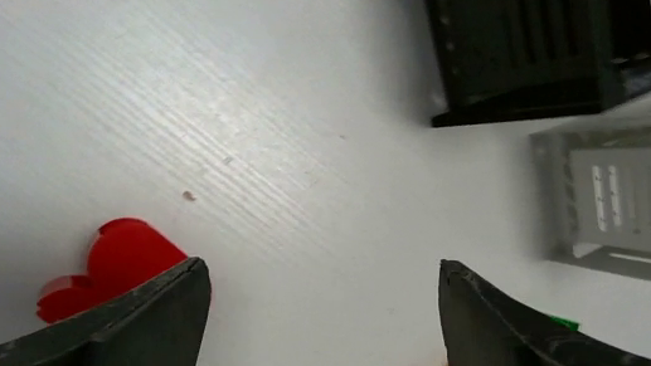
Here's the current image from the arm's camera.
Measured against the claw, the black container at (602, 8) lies right.
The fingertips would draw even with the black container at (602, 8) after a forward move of 13.2 cm.
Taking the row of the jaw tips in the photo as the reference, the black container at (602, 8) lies above it.
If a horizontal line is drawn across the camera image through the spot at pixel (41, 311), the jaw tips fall above it.
